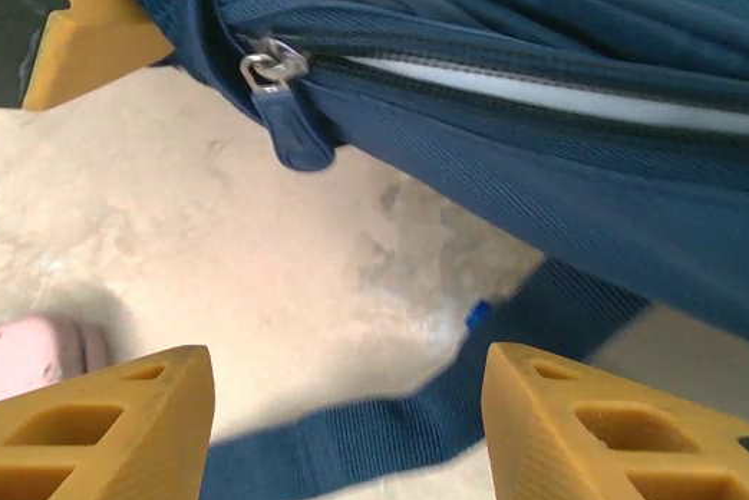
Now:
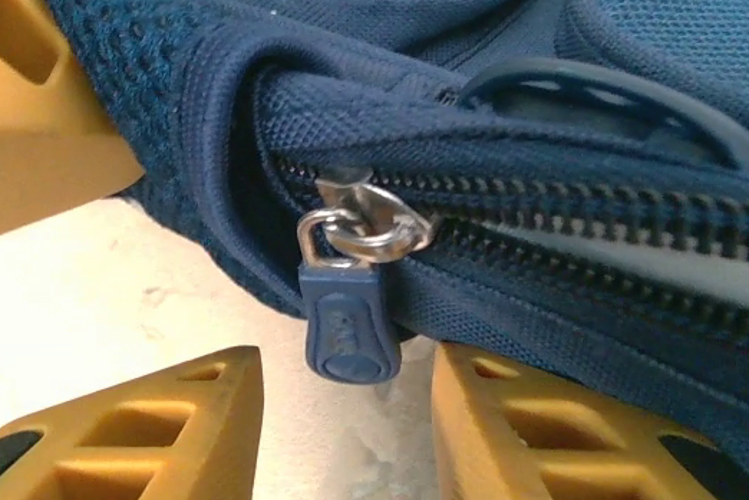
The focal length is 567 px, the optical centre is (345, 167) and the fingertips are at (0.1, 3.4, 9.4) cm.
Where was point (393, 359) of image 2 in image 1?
[328, 151]
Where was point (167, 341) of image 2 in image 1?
[228, 179]
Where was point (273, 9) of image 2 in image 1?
out of view
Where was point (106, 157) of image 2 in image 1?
[148, 36]
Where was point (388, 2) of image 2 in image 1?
out of view
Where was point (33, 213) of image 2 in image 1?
[115, 74]
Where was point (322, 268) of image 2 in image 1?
[262, 91]
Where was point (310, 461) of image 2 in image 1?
[335, 252]
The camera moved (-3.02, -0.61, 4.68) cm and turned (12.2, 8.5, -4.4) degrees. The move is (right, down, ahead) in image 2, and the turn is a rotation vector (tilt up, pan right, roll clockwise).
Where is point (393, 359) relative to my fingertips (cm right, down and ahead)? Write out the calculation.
Match in image 1: (328, 151)
Lens distortion: small
Corrected for the turn = (328, 151) rotated by (-12.2, -8.5, 4.4) degrees = (238, 269)
Parallax in x = 238 - 393 = -155 px
Pixels from centre = 238 - 345 = -107 px
Depth = (focal length * move right - pixels from centre * move ahead) / parallax = (567 * (-3.02) - (-107) * 4.68) / (-155) = (-1712.34 - (-500.76)) / (-155) = -1211.58 / (-155) = 7.8 cm
Right of the camera = (x - centre x) * depth / focal length = (393 - 345) * 7.8 / 567 = 0.7 cm
Down from the camera = (y - centre y) * depth / focal length = (359 - 167) * 7.8 / 567 = 2.6 cm
From the fingertips = (right, down, depth) - fingertips = (0.7, 2.6, 7.8) - (0.1, 3.4, 9.4) = (0.6, -0.8, -1.6) cm
Between the fingers? maybe
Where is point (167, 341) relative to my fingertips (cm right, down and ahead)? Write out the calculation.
Match in image 1: (228, 179)
Lens distortion: small
Corrected for the turn = (228, 179) rotated by (-12.2, -8.5, 4.4) degrees = (127, 292)
Parallax in y = 292 - 341 = -49 px
Pixels from centre = 292 - 167 = 125 px
Depth = (focal length * move down - pixels from centre * move ahead) / parallax = (567 * (-0.61) - 125 * 4.68) / (-49) = (-345.87 - 585) / (-49) = -930.87 / (-49) = 19.0 cm
Right of the camera = (x - centre x) * depth / focal length = (167 - 345) * 19.0 / 567 = -6.0 cm
Down from the camera = (y - centre y) * depth / focal length = (341 - 167) * 19.0 / 567 = 5.8 cm
From the fingertips = (right, down, depth) - fingertips = (-6.0, 5.8, 19.0) - (0.1, 3.4, 9.4) = (-6.1, 2.4, 9.6) cm
Between the fingers? no
